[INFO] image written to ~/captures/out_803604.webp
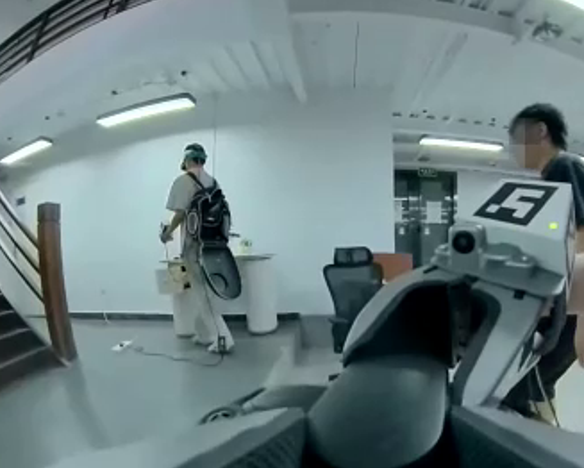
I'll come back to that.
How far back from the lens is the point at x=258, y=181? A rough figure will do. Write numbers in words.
three hundred four centimetres
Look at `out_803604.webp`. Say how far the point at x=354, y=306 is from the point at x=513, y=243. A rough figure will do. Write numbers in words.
two hundred five centimetres
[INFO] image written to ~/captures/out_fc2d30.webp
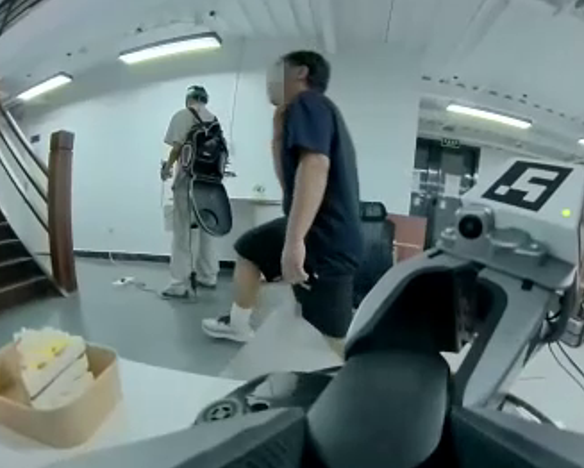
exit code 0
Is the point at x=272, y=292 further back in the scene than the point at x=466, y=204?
yes
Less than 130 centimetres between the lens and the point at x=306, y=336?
no
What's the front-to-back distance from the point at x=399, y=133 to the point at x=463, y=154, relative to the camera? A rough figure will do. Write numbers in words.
two hundred four centimetres
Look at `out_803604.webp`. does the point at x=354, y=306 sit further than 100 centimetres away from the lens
yes
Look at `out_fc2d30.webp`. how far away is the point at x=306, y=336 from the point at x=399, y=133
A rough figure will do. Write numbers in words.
two hundred twenty-four centimetres
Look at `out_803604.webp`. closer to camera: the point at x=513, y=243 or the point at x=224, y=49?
the point at x=513, y=243
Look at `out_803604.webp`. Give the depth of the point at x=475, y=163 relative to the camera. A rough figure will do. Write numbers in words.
four hundred sixteen centimetres
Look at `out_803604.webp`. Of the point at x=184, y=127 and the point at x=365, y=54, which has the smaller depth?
the point at x=365, y=54
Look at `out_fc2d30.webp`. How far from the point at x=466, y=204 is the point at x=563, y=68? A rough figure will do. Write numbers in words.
three hundred sixty-two centimetres
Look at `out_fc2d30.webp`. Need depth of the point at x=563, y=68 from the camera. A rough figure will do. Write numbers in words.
one hundred seventy-eight centimetres
